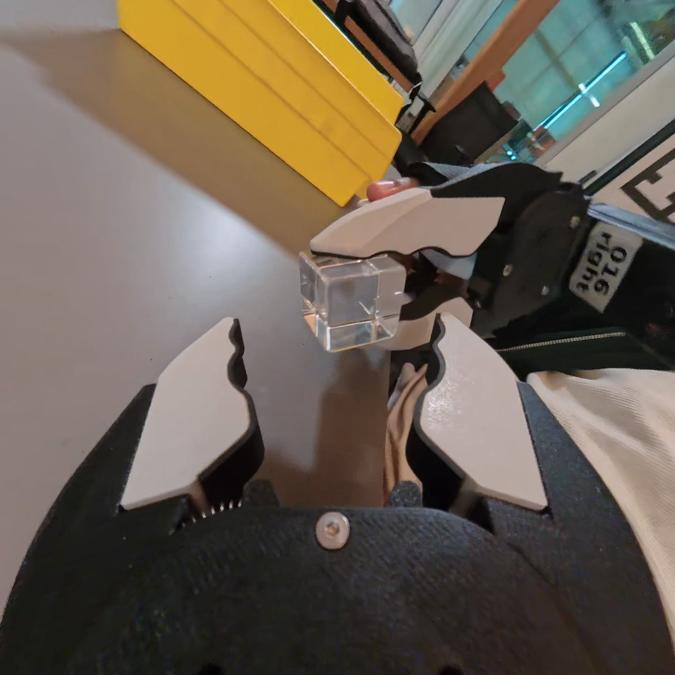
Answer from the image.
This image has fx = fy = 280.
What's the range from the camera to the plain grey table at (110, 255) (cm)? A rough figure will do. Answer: roughly 16 cm
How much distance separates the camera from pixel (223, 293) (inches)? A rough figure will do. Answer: roughly 8 in
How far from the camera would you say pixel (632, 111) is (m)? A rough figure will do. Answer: roughly 2.54 m
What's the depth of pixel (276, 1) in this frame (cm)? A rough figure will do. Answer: roughly 37 cm
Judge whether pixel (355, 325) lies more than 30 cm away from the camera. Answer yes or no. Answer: no
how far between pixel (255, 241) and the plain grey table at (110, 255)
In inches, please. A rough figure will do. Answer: roughly 4 in
